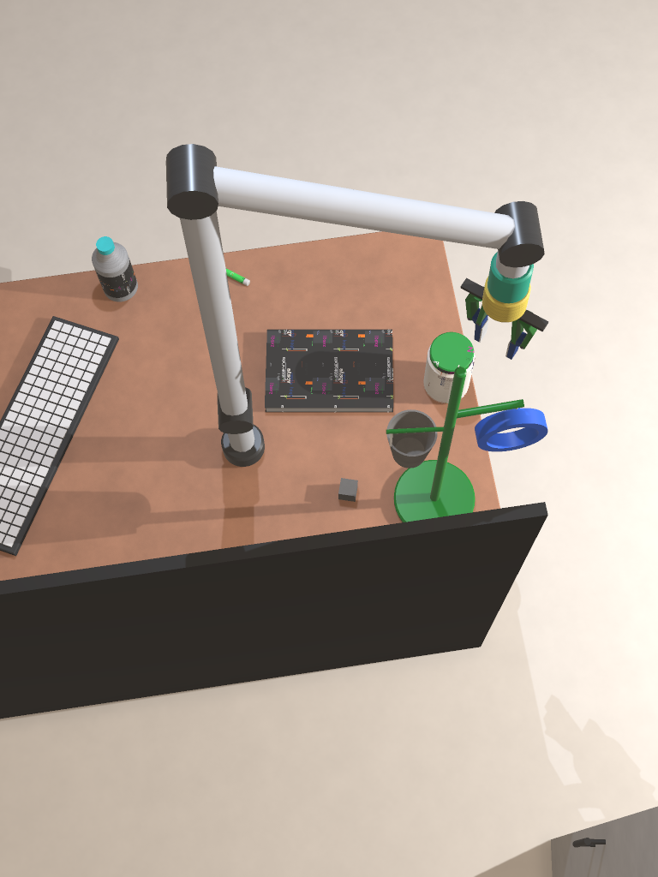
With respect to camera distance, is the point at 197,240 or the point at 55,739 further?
the point at 55,739

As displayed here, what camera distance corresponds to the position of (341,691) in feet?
8.02

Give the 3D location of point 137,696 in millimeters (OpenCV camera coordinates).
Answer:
(-408, 551, 2428)

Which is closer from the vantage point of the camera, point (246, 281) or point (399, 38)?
point (246, 281)

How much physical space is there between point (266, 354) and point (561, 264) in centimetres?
108.9

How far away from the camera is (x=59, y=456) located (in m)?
1.98

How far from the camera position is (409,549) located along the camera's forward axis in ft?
5.54

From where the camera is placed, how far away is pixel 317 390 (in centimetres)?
200.7

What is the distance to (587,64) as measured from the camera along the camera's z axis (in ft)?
10.04

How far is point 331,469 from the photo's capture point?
1972mm

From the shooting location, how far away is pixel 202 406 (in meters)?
2.02

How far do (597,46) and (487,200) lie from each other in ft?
1.92

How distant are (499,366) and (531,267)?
1.26 metres

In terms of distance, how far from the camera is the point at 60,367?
2.04m

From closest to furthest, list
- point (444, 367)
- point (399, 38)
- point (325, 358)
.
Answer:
point (444, 367) < point (325, 358) < point (399, 38)

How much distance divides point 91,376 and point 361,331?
1.604 feet

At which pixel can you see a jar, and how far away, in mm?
(445, 364), 1899 mm

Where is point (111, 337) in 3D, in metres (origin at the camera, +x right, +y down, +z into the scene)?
(-0.393, -0.184, 2.061)
